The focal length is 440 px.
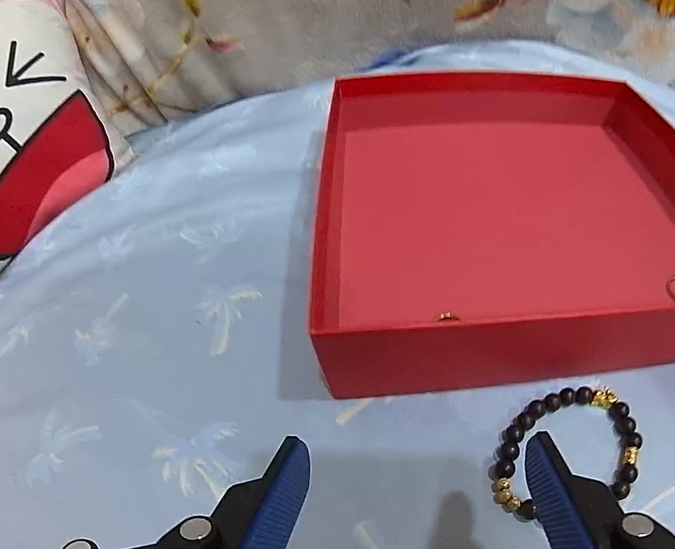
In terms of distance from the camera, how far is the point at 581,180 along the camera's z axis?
10.67 inches

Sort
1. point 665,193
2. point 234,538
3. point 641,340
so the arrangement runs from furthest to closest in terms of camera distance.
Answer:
point 665,193 → point 641,340 → point 234,538

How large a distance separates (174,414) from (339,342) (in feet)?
0.312

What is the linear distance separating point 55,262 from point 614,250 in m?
0.412

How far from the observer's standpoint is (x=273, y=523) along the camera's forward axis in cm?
8.2

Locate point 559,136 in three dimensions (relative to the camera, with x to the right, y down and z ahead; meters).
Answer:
(0.175, -0.119, 0.313)

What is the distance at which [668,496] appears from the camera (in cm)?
11.8

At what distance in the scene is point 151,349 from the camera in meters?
0.224

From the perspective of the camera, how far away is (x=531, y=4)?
339 mm

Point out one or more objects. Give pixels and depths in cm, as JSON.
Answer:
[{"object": "red box", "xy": [557, 355], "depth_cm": 15.6}]

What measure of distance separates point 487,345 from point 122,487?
16.7cm

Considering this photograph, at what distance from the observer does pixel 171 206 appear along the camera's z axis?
0.326 metres

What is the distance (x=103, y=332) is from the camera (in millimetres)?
242

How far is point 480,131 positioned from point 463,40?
138 millimetres

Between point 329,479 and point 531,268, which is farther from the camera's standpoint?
point 531,268

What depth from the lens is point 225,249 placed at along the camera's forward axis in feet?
0.927

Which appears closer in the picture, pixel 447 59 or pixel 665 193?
pixel 665 193

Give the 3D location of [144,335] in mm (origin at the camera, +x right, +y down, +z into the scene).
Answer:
(-113, 32, 234)
